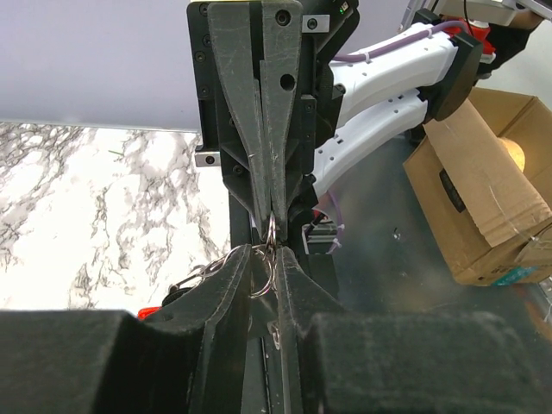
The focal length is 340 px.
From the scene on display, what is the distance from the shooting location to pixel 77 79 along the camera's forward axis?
61.4 centimetres

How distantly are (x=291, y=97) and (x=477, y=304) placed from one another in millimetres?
541

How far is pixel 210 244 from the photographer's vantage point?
20.95 inches

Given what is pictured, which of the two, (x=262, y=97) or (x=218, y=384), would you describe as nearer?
(x=218, y=384)

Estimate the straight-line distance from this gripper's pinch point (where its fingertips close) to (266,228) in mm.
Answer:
13

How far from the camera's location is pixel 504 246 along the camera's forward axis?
464mm

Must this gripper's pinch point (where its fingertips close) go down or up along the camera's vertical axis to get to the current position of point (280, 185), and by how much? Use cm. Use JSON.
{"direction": "up", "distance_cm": 3.1}

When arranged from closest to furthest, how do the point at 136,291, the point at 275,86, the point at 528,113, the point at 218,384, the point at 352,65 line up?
1. the point at 218,384
2. the point at 275,86
3. the point at 352,65
4. the point at 136,291
5. the point at 528,113

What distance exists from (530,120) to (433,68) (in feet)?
1.203

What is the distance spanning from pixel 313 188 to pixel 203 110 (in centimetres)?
25.4

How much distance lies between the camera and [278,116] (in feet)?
0.553

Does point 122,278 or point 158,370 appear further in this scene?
point 122,278

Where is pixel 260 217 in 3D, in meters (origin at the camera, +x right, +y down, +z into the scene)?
(-0.008, 0.003, 0.156)

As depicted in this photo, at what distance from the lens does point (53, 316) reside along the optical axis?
0.033 metres

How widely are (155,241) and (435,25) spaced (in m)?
0.476

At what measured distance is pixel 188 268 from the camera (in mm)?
500

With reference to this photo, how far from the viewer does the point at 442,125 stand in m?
0.583

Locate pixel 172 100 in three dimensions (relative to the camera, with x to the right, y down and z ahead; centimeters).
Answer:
(-21.4, -22.3, 67.7)

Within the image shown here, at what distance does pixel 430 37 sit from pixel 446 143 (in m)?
0.224

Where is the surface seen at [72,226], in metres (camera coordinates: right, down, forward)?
(-0.311, 0.023, 0.507)

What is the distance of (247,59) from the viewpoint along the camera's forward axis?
0.171 m

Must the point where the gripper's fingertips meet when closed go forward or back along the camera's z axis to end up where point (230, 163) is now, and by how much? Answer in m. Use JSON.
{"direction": "forward", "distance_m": 0.062}

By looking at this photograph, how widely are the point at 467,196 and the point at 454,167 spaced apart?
59 millimetres

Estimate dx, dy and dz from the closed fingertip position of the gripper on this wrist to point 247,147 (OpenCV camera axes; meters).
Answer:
(-0.009, -0.050, 0.016)

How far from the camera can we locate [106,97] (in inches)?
25.54

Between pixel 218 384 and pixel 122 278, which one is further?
pixel 122 278

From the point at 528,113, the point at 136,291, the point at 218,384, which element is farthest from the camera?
the point at 528,113
